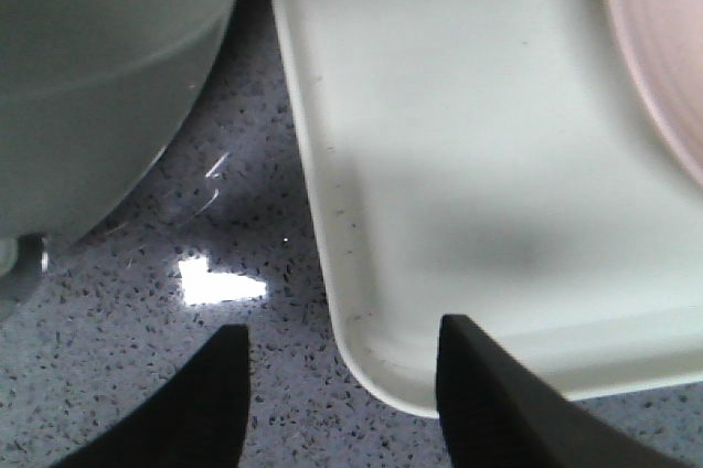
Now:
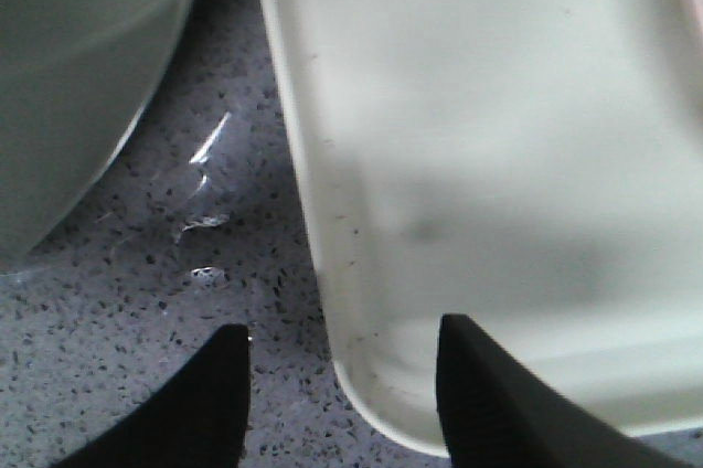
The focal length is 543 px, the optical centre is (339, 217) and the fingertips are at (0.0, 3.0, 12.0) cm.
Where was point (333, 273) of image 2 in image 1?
[335, 261]
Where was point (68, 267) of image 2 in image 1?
[108, 257]
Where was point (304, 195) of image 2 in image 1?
[310, 194]
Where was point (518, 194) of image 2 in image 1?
[489, 193]
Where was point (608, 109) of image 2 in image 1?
[560, 123]
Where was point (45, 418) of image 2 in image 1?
[81, 393]
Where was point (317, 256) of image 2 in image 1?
[321, 246]
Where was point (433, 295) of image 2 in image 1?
[418, 279]
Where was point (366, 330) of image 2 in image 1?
[362, 310]
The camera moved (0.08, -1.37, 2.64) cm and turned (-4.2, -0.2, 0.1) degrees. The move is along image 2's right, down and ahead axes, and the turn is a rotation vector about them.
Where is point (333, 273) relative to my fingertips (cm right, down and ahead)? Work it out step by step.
Match in image 1: (335, 261)
Lens distortion: small
Without the rotation = (335, 261) rotated by (4.2, 0.2, -0.1) degrees = (337, 221)
Parallax in y = 221 - 273 = -52 px
Pixels from centre = 221 - 217 = 4 px
Depth = (focal length × move down - pixels from centre × move ahead) / parallax = (543 × (-1.37) - 4 × 2.64) / (-52) = (-743.91 - 10.56) / (-52) = -754.47 / (-52) = 14.5 cm
Right of the camera = (x - centre x) × depth / focal length = (333 - 339) × 14.5 / 543 = -0.2 cm
Down from the camera = (y - centre y) × depth / focal length = (273 - 217) × 14.5 / 543 = 1.5 cm
From the fingertips = (right, down, depth) - fingertips = (-0.2, 1.5, 14.5) - (0.0, 3.0, 12.0) = (-0.2, -1.5, 2.5) cm
Between the fingers? no
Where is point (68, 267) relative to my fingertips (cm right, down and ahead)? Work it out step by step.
Match in image 1: (108, 257)
Lens distortion: small
Without the rotation = (108, 257) rotated by (4.2, 0.2, -0.1) degrees = (111, 217)
Parallax in y = 217 - 267 = -50 px
Pixels from centre = 217 - 217 = 0 px
Depth = (focal length × move down - pixels from centre × move ahead) / parallax = (543 × (-1.37) - 0 × 2.64) / (-50) = (-743.91 - 0) / (-50) = -743.91 / (-50) = 14.9 cm
Right of the camera = (x - centre x) × depth / focal length = (68 - 339) × 14.9 / 543 = -7.4 cm
Down from the camera = (y - centre y) × depth / focal length = (267 - 217) × 14.9 / 543 = 1.4 cm
From the fingertips = (right, down, depth) - fingertips = (-7.4, 1.4, 14.9) - (0.0, 3.0, 12.0) = (-7.4, -1.6, 2.9) cm
Between the fingers? no
